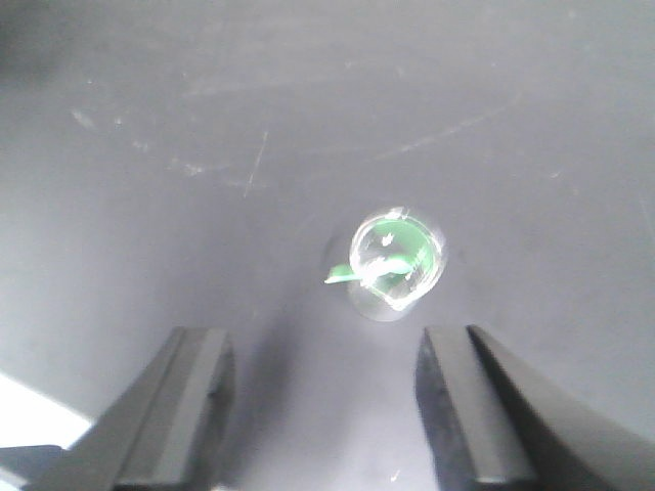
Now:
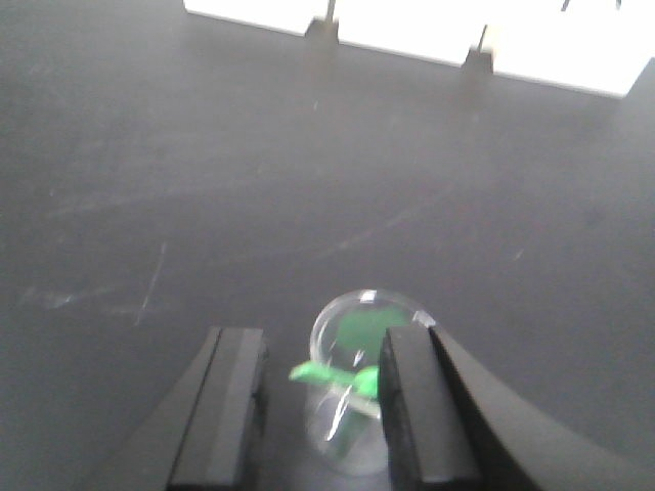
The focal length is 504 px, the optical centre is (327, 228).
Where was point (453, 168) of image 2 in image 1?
[528, 76]
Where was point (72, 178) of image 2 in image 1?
[199, 60]
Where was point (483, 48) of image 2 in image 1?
out of view
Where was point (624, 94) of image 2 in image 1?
out of view
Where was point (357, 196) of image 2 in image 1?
[428, 101]
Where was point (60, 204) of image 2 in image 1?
[192, 85]
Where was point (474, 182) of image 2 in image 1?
[543, 94]
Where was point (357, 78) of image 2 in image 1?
out of view
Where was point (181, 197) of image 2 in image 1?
[282, 88]
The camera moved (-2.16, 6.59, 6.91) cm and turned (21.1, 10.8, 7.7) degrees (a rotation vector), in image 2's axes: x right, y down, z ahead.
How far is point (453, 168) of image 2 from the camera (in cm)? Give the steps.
In image 1: (528, 76)
Lens distortion: small
Corrected for the turn = (528, 76) rotated by (-21.1, -10.8, -7.7) degrees = (410, 252)
Disparity in y = 252 - 168 = 84 px
Pixels from centre = 252 - 228 = 24 px
Depth = (focal length * move down - pixels from centre * move ahead) / disparity = (504 * 6.59 - 24 * 6.91) / 84 = (3321.36 - 165.84) / 84 = 3155.52 / 84 = 37.6 cm
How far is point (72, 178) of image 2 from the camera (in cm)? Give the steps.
In image 1: (199, 60)
Lens distortion: small
Corrected for the turn = (199, 60) rotated by (-21.1, -10.8, -7.7) degrees = (90, 272)
Disparity in y = 272 - 178 = 94 px
Pixels from centre = 272 - 228 = 44 px
Depth = (focal length * move down - pixels from centre * move ahead) / disparity = (504 * 6.59 - 44 * 6.91) / 94 = (3321.36 - 304.04) / 94 = 3017.32 / 94 = 32.1 cm
